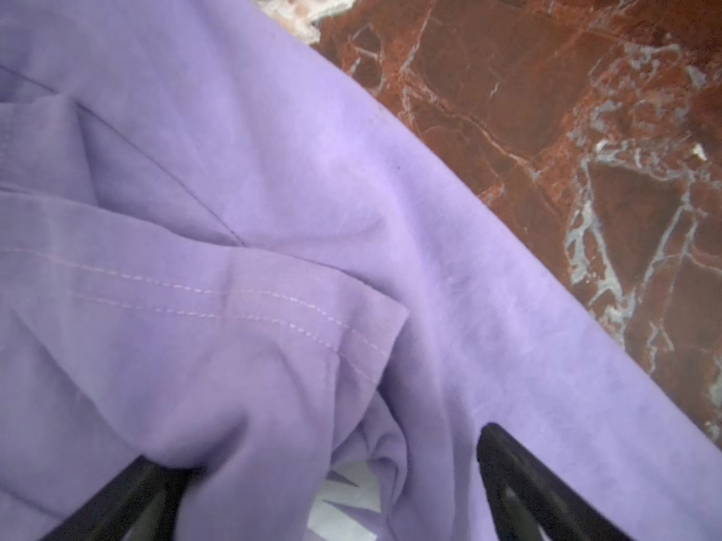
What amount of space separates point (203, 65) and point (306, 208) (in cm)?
5.6

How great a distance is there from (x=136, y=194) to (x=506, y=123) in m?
0.133

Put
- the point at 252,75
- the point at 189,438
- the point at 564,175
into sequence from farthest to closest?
the point at 564,175 → the point at 252,75 → the point at 189,438

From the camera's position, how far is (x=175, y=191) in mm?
94

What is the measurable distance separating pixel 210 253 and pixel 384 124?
2.73 inches

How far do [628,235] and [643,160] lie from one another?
2.9cm

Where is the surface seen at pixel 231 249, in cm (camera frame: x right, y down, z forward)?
(-4.1, -0.6, 9.1)

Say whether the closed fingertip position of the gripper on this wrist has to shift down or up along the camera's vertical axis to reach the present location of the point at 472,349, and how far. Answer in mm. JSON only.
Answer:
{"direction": "up", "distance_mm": 26}

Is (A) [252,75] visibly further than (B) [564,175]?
No

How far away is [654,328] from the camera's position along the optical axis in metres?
0.122

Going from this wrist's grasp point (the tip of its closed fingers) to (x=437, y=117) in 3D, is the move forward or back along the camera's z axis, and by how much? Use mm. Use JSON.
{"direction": "forward", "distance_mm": 23}

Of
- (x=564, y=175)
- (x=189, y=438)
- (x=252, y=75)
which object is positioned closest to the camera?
(x=189, y=438)

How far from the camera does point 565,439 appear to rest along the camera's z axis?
0.352 feet

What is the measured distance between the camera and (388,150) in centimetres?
10.4

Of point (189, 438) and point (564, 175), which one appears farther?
point (564, 175)

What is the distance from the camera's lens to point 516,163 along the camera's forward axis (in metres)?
0.119

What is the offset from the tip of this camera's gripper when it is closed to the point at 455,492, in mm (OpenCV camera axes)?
(39, 17, 8)

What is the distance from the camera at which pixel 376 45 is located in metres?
0.115

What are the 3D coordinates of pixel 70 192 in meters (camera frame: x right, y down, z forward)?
(-0.089, -0.022, 0.086)

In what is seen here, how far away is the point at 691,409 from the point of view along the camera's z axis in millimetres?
121

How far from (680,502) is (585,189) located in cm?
10.4

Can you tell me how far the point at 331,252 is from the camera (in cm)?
9.6

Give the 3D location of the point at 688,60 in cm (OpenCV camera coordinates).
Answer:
(13.0, -7.9, 13.3)

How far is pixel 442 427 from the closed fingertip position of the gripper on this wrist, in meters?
0.035

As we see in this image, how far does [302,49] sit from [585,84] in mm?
110

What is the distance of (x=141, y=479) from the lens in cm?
6.8
